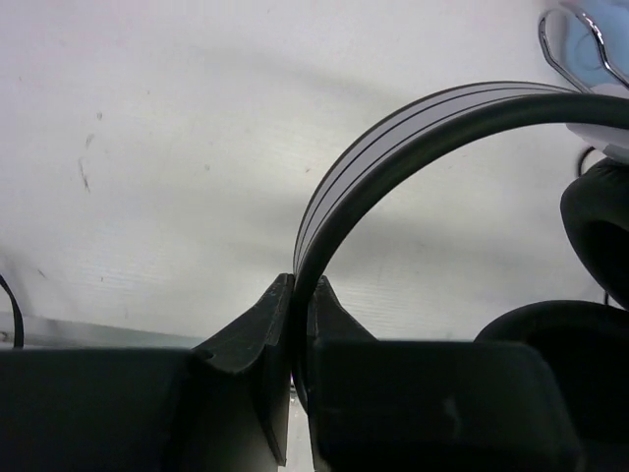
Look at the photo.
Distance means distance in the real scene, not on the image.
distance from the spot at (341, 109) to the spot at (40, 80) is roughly 23.8 centimetres
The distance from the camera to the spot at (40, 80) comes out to 29.1 centimetres.
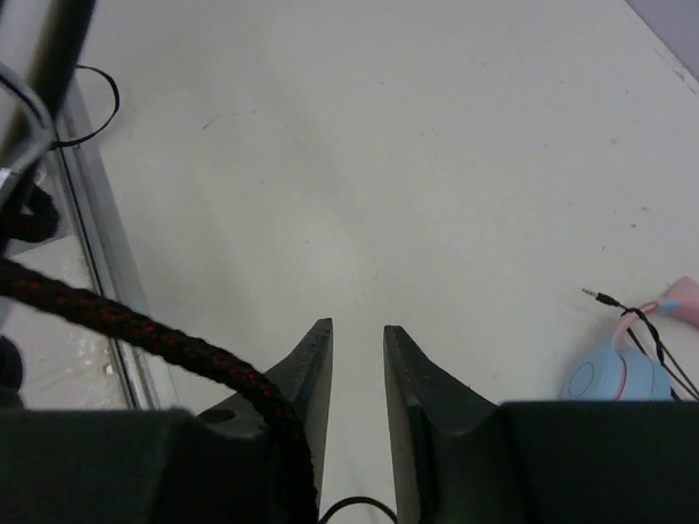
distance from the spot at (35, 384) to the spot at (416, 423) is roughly 43.2 centimetres
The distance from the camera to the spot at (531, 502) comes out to 3.6 centimetres.
